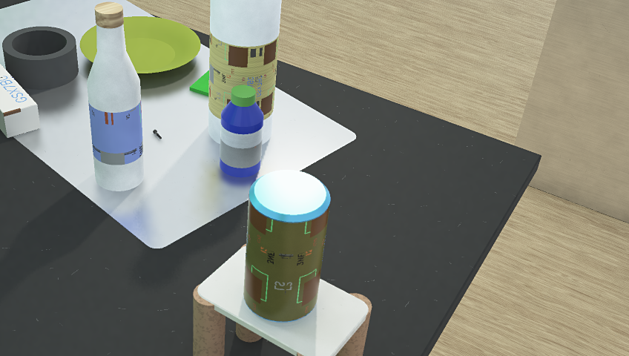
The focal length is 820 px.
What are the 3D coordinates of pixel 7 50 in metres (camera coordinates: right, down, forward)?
(-0.433, -0.180, 1.151)

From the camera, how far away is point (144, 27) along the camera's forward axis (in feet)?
4.32

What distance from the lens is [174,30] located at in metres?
1.31

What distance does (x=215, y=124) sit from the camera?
3.575 feet

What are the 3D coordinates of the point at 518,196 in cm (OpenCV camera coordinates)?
(26.9, 2.4, 107.8)

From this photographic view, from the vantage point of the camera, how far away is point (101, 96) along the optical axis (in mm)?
922

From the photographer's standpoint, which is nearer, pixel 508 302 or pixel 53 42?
pixel 53 42

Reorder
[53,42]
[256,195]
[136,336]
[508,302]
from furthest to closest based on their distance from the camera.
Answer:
[508,302]
[53,42]
[136,336]
[256,195]

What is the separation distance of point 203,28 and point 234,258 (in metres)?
2.26

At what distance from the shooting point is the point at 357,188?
105.3 cm

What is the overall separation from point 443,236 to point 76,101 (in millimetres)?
548

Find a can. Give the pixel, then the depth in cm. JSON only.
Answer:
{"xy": [285, 245], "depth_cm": 64.9}

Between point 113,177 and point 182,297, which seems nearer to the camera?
point 182,297

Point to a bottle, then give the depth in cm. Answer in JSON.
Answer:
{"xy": [115, 105], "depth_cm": 92.9}

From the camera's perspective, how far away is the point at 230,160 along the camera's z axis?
3.394 feet

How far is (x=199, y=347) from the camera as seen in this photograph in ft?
2.47

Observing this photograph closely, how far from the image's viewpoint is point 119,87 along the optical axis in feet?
3.02

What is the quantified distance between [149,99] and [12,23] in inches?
12.41

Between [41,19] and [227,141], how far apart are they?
1.661ft
